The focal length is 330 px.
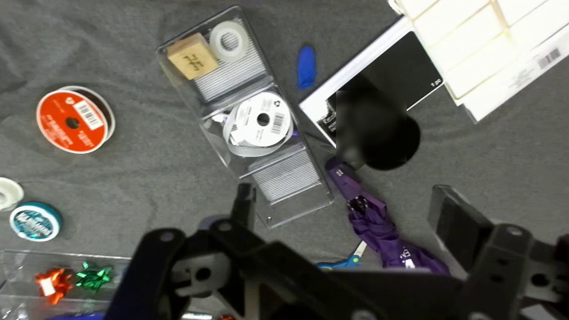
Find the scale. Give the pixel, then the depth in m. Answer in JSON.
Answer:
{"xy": [402, 62], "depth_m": 0.489}

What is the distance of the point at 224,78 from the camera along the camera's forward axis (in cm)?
50.1

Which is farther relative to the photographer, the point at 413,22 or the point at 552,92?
the point at 552,92

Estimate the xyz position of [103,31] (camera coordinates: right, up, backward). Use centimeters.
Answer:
(-25.5, 18.3, -46.0)

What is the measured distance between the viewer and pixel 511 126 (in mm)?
568

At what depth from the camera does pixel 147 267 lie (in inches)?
3.62

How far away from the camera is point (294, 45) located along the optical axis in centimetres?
48.2

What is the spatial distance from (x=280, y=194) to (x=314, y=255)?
6.57 inches

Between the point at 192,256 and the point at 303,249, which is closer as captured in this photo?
the point at 192,256

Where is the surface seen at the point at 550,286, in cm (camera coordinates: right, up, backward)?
(9.1, -4.3, -11.3)

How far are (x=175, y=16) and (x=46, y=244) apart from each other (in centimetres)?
50.7

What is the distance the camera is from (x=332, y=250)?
2.193 feet

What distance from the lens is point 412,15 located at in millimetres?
466

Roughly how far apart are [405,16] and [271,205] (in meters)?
0.378

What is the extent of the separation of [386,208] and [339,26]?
33.1 cm

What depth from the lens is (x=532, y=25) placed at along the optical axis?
486 millimetres

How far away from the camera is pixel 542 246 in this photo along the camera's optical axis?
11.5 cm

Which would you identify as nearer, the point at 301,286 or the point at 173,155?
the point at 301,286
